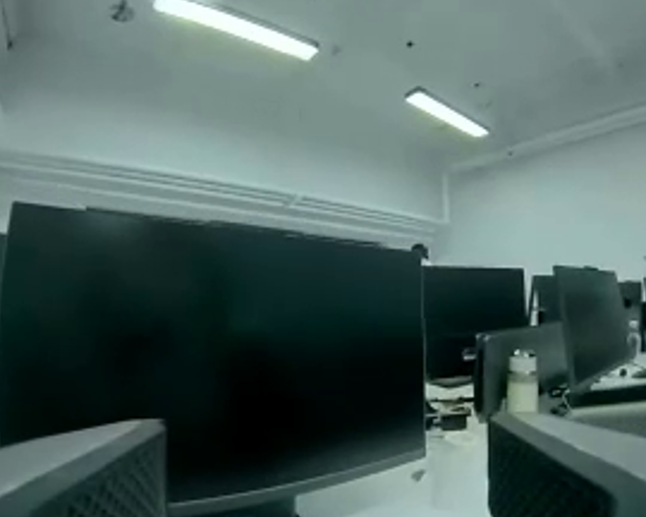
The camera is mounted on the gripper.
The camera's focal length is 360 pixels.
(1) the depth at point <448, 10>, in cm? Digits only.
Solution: 254.8
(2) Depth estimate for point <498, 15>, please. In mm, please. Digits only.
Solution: 2527
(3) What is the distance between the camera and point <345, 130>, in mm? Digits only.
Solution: 4134
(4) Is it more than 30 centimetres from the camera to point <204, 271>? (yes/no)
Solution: Yes.
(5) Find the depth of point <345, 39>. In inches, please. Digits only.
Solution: 116.8
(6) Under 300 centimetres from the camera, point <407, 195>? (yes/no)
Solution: No.
